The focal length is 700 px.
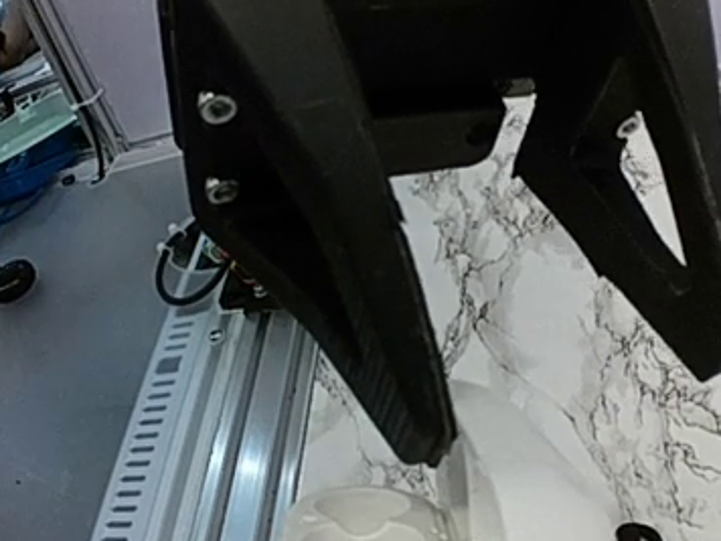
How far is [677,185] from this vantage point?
109 millimetres

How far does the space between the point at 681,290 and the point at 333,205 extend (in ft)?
0.217

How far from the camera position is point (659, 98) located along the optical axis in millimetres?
110

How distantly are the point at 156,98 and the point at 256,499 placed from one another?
503mm

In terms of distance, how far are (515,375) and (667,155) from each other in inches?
11.39

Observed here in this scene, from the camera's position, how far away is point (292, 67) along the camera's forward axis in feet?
0.300

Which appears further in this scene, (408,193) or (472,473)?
(408,193)

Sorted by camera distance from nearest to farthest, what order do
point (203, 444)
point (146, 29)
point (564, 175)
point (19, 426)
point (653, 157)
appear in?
point (564, 175), point (203, 444), point (19, 426), point (653, 157), point (146, 29)

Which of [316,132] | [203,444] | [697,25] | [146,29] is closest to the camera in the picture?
[316,132]

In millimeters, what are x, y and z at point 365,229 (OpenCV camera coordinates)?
(1, -5, 89)

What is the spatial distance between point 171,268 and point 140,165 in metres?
0.219

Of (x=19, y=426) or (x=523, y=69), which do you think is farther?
(x=19, y=426)

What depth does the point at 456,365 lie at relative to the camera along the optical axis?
405 millimetres

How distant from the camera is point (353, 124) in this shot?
92mm

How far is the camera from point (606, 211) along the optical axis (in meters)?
0.135

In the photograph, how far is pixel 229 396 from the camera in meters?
0.437

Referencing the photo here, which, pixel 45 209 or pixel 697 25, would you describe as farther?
pixel 45 209

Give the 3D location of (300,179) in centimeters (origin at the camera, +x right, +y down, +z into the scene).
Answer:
(-0.8, -1.2, 9.4)

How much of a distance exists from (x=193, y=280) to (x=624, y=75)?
1.486ft

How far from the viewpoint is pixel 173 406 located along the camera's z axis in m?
0.443

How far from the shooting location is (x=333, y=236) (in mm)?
92

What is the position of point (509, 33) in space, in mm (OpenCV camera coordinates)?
(31, -49, 138)
